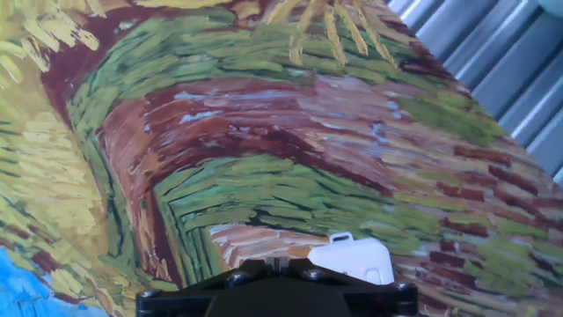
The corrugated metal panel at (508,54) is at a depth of 39.7 cm.
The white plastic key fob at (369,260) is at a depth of 35.9 cm.
